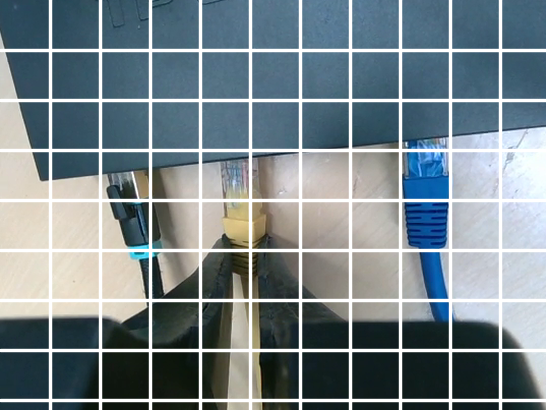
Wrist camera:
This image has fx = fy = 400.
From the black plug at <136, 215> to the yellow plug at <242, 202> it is four centimetres.
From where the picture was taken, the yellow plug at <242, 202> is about thirteen centimetres away.
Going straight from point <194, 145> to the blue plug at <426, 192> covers seven centimetres.
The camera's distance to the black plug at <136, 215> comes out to fourteen centimetres.
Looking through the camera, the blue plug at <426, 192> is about eleven centimetres away.
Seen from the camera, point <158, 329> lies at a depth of seven centimetres.
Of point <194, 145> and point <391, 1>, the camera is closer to point <391, 1>.
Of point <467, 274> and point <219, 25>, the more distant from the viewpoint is point <467, 274>.
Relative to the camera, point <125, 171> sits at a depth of thirteen centimetres.
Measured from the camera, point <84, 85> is twelve centimetres away.
